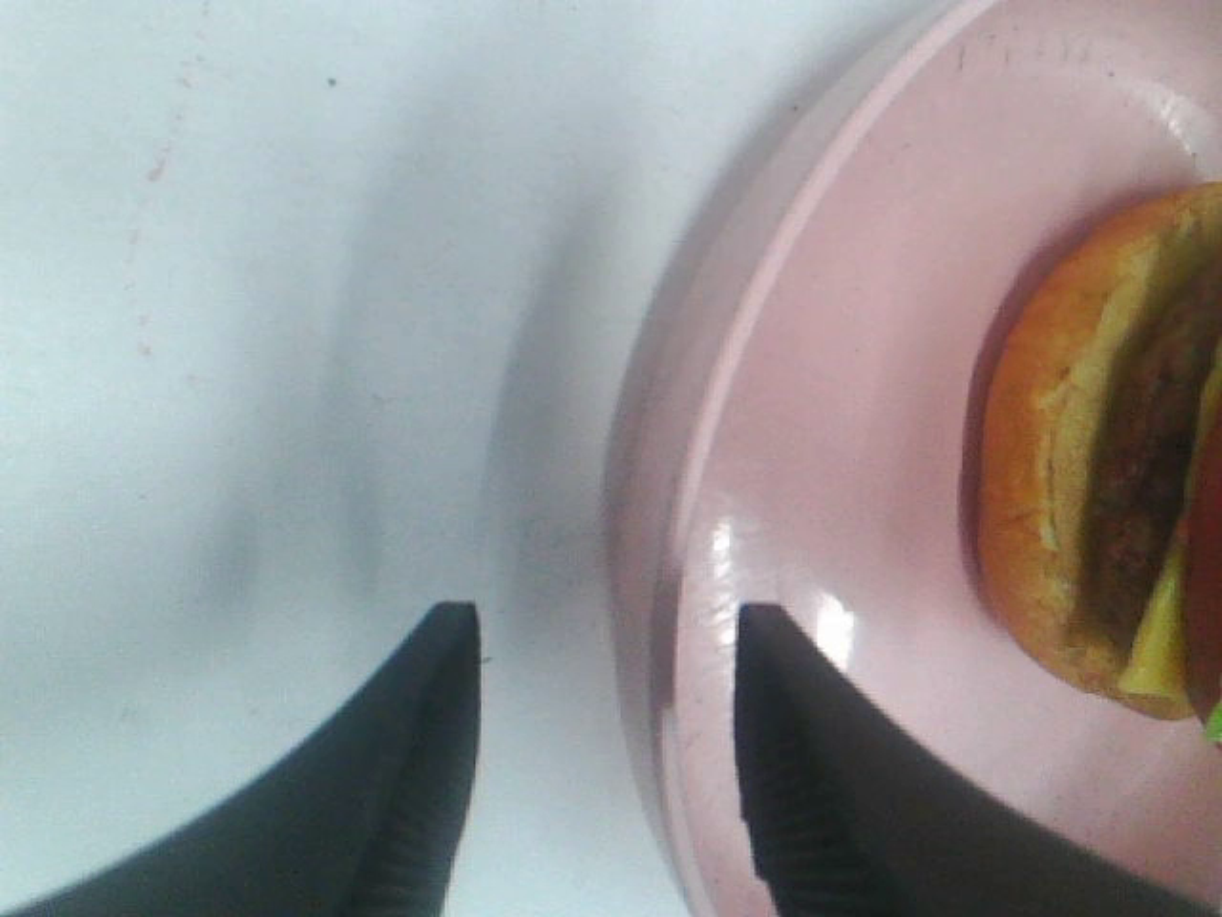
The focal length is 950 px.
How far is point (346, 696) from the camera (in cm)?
14.1
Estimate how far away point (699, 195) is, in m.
0.158
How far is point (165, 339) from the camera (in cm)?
12.2
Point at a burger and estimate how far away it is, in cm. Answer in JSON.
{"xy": [1098, 461], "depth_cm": 16.5}
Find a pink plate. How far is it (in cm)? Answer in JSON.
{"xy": [860, 383], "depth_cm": 17.6}
